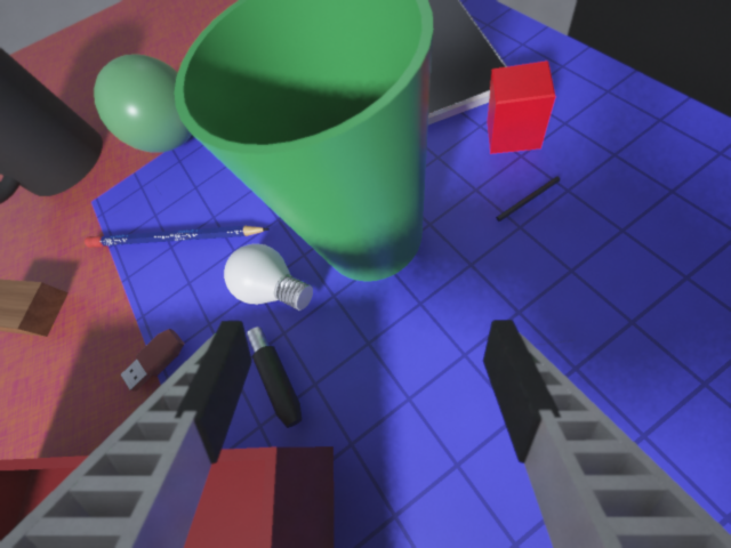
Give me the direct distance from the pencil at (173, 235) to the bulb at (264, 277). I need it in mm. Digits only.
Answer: 90
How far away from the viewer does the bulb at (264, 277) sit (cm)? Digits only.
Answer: 18.2
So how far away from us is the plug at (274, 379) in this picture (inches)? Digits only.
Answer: 6.9
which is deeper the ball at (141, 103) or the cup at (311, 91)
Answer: ball
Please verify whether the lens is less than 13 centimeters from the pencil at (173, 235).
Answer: No.
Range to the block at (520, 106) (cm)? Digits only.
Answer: 18.3
